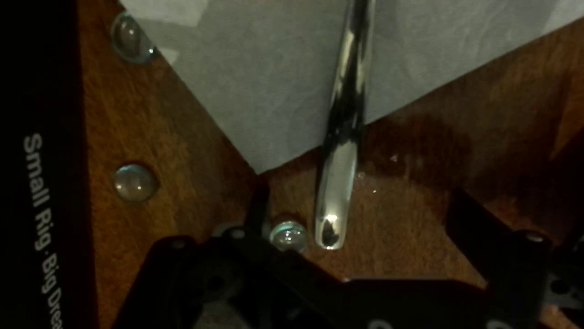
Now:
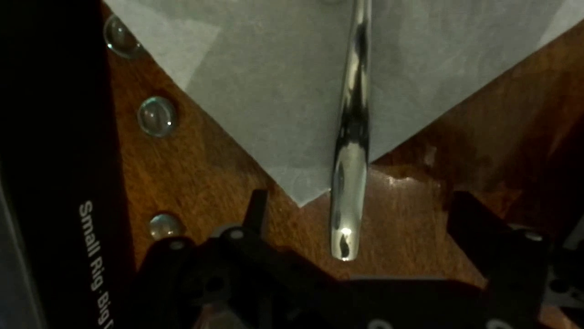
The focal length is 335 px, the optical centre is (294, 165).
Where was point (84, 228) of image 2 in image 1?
[29, 169]
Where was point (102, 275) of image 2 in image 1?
[51, 233]
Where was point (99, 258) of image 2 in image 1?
[48, 211]
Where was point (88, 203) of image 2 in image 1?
[37, 136]
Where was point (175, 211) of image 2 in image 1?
[149, 162]
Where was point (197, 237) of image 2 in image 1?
[174, 196]
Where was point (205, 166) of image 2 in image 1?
[193, 109]
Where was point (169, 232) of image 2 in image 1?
[140, 187]
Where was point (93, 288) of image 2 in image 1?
[37, 248]
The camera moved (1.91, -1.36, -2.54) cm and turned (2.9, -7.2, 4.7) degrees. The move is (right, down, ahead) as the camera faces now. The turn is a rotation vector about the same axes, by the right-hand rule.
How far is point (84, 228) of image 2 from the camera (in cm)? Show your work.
In image 1: (29, 169)
Lens distortion: small
Without the rotation = (29, 169) rotated by (-2.9, 7.2, -4.7) degrees = (93, 203)
Parallax in y = 203 - 228 = -25 px
Pixels from centre = 203 - 165 = 38 px
Depth = (focal length · move down - pixels from centre · move ahead) / parallax = (335 · (-1.36) - 38 · (-2.54)) / (-25) = (-455.6 - (-96.52)) / (-25) = -359.08 / (-25) = 14.4 cm
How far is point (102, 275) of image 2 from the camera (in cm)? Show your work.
In image 1: (51, 233)
Lens distortion: small
Without the rotation = (51, 233) rotated by (-2.9, 7.2, -4.7) degrees = (114, 262)
Parallax in y = 262 - 275 = -13 px
Pixels from centre = 262 - 165 = 97 px
Depth = (focal length · move down - pixels from centre · move ahead) / parallax = (335 · (-1.36) - 97 · (-2.54)) / (-13) = (-455.6 - (-246.38)) / (-13) = -209.22 / (-13) = 16.1 cm
